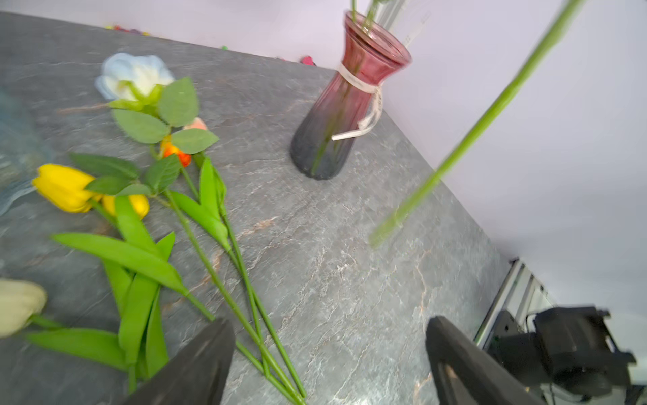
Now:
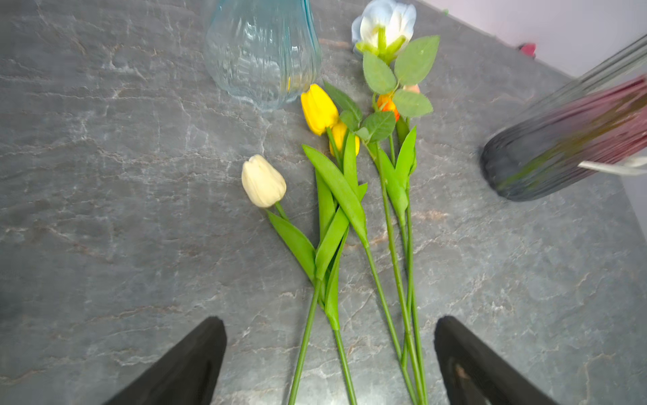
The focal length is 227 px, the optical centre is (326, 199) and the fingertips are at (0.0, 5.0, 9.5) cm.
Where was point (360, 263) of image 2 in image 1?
[192, 312]
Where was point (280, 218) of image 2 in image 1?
[49, 332]
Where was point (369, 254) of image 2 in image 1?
[194, 300]
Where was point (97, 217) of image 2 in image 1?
out of view
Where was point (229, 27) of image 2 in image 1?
out of view
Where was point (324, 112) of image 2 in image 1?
[71, 188]
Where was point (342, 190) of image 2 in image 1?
[129, 257]
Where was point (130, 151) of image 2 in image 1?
out of view
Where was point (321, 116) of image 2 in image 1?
[70, 193]
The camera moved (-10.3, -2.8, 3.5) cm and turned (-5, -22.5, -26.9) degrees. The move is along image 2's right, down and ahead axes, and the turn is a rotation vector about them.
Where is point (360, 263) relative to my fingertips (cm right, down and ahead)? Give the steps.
Same point in image 1: (192, 312)
Lens distortion: small
Without the rotation = (192, 312) rotated by (5, 22.5, 26.9) degrees = (269, 233)
Disparity in x = 269 - 360 = -91 px
Pixels from centre = 269 - 326 = -57 px
Depth = (focal length × move right - pixels from centre × move ahead) / disparity = (227 × (-10.3) - (-57) × 3.5) / (-91) = (-2338.1 - (-199.5)) / (-91) = -2138.6 / (-91) = 23.5 cm
Right of the camera ≈ 3.5 cm
Down from the camera ≈ 6.1 cm
Offset = (right, down, depth) - fingertips = (3.5, 6.1, 23.5) - (0.0, 5.0, 9.5) = (3.5, 1.1, 14.0) cm
Would the fingertips close on that exact spot? no
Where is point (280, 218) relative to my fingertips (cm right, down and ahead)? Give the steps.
Same point in image 1: (49, 332)
Lens distortion: small
Without the rotation = (49, 332) rotated by (5, 22.5, 26.9) degrees = (191, 195)
Disparity in x = 191 - 280 = -89 px
Pixels from centre = 191 - 326 = -135 px
Depth = (focal length × move right - pixels from centre × move ahead) / disparity = (227 × (-10.3) - (-135) × 3.5) / (-89) = (-2338.1 - (-472.5)) / (-89) = -1865.6 / (-89) = 21.0 cm
Right of the camera ≈ -4.2 cm
Down from the camera ≈ 1.6 cm
Offset = (right, down, depth) - fingertips = (-4.2, 1.6, 21.0) - (0.0, 5.0, 9.5) = (-4.2, -3.4, 11.5) cm
Would the fingertips close on that exact spot? no
